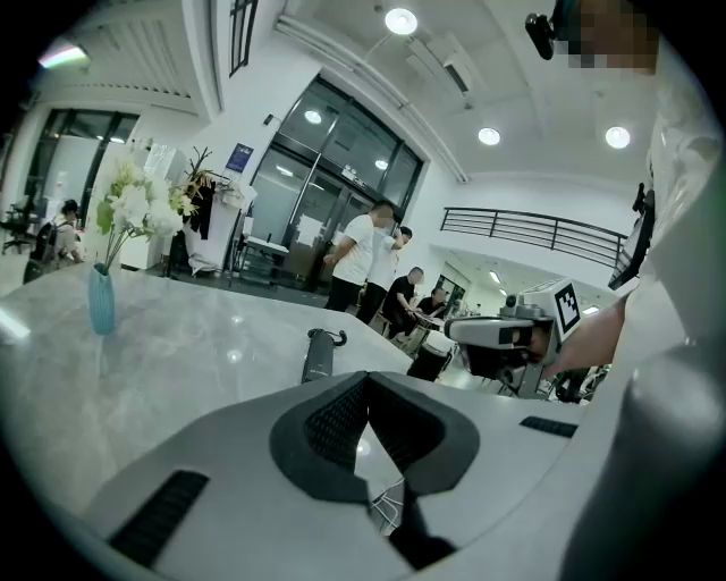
At what distance from the camera does the blue wall sign at column 246, row 157 appear, in m? Reply in plain English.
The camera sees the blue wall sign at column 246, row 157 at a depth of 1.88 metres.
I'd like the distance from the camera to point column 423, row 153. (in m) Reply in plain English.
The distance between the lens and point column 423, row 153 is 3.59 metres.
Depth order question: does point column 269, row 249 come after point column 452, row 179 going away from the camera?
no
Can you tell if point column 471, row 202 is closer to the camera than point column 246, row 238?
no
Where along the depth axis is point column 440, row 175, counting from the camera, in m? Reply in plain English.
Judging by eye, point column 440, row 175 is 4.06 metres from the camera.
